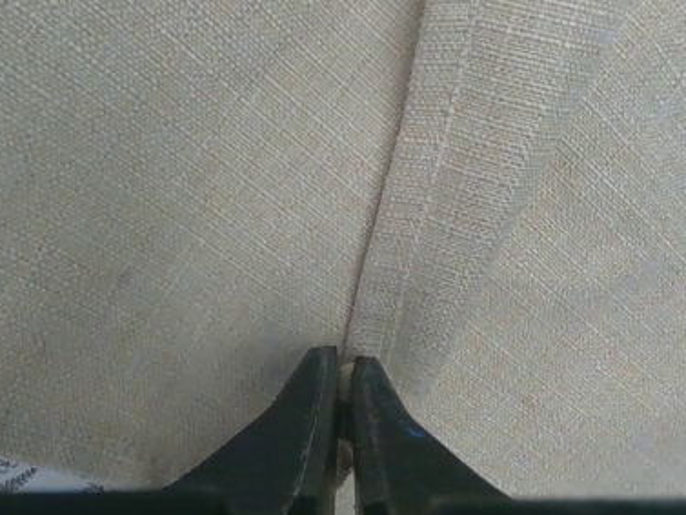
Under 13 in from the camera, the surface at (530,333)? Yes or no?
Yes.
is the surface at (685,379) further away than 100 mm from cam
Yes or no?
Yes.
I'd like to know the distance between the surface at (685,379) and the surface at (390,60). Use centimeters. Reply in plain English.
The real-world distance between the surface at (685,379) and the surface at (390,60) is approximately 11 cm.
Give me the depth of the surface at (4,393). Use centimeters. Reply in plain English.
The surface at (4,393) appears at a camera distance of 14 cm.
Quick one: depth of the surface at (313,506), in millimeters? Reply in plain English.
The distance from the camera to the surface at (313,506) is 71 mm.
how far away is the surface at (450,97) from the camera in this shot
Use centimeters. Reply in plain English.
In this image, the depth of the surface at (450,97) is roughly 15 cm.
